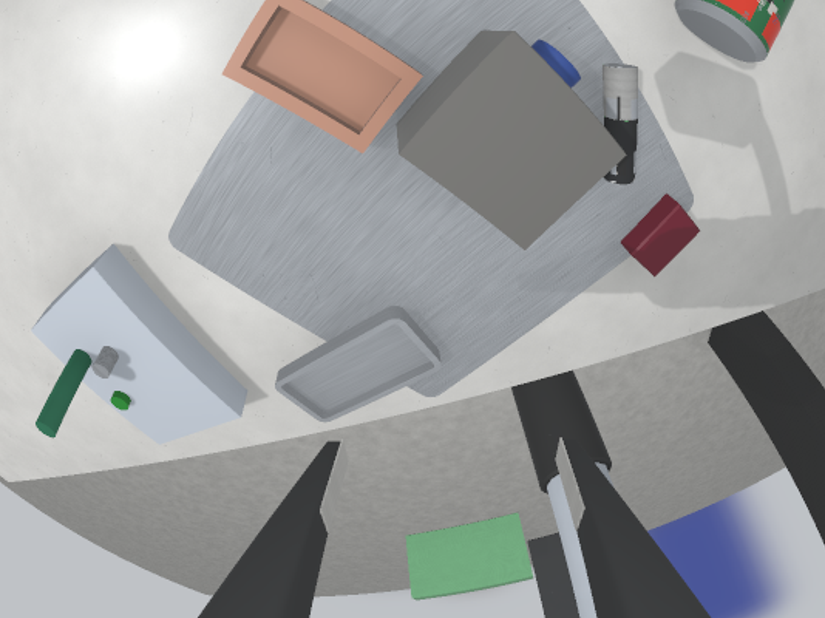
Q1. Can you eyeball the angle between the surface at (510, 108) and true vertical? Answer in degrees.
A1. 90°

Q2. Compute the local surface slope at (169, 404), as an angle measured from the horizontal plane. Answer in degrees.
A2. 0°

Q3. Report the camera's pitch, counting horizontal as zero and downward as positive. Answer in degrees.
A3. 51°

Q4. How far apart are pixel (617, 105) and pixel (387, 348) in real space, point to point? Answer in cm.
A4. 21 centimetres

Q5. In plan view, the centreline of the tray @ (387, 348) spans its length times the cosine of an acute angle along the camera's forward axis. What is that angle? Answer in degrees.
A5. 62°

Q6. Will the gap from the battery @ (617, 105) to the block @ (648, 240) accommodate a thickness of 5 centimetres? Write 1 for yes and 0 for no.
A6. 0

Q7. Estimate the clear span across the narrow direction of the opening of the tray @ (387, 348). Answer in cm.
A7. 5 centimetres

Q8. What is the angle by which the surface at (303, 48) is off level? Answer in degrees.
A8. 0°

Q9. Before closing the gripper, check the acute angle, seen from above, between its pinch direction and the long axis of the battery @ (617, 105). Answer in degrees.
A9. 81°

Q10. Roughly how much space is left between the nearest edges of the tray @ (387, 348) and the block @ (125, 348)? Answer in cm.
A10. 3 centimetres

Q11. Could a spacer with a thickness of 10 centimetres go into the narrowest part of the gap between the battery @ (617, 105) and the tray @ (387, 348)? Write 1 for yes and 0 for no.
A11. 1

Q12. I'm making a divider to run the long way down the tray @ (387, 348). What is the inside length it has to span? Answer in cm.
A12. 10 centimetres

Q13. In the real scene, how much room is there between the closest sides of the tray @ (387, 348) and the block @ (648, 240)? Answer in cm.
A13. 14 centimetres

